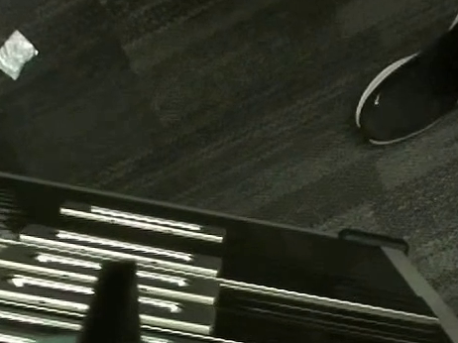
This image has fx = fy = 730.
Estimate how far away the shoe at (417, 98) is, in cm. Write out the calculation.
Real size ≈ 12.0 cm
Edge pixels: (394, 61), (433, 124)
Size in the image = √((433 − 394)² + (124 − 61)²) = 74 px
Distance from the camera = focal length × real size ÷ size in the image = 730 × 12.0 ÷ 74 = 118.4 cm
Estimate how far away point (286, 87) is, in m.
1.206
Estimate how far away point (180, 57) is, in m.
1.201
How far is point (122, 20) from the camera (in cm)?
118.9
